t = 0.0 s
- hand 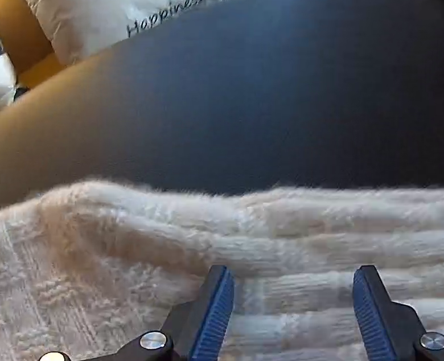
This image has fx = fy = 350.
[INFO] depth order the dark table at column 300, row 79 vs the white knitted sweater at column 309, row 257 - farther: The dark table.
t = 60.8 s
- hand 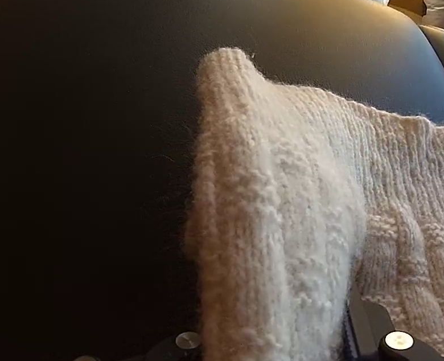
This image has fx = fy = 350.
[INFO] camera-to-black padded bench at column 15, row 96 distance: 190 millimetres.
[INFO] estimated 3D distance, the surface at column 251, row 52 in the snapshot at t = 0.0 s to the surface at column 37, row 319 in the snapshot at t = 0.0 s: 206 millimetres.
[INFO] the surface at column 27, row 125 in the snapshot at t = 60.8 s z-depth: 180 millimetres.
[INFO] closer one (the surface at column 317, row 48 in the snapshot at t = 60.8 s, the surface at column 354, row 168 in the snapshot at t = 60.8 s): The surface at column 354, row 168 in the snapshot at t = 60.8 s.
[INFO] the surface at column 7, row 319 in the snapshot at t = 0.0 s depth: 119 millimetres.
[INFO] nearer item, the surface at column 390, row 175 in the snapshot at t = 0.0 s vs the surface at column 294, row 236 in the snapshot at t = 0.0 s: The surface at column 294, row 236 in the snapshot at t = 0.0 s.
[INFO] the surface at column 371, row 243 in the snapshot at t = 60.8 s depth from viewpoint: 128 millimetres.
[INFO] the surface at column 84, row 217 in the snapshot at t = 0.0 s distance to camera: 133 millimetres.
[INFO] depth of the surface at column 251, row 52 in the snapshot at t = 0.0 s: 233 millimetres.
